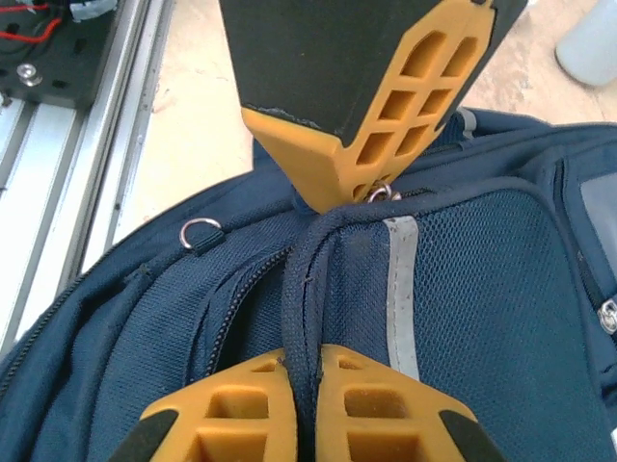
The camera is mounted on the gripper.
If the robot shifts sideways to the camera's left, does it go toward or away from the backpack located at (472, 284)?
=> Away from.
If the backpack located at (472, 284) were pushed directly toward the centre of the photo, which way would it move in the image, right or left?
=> Left.
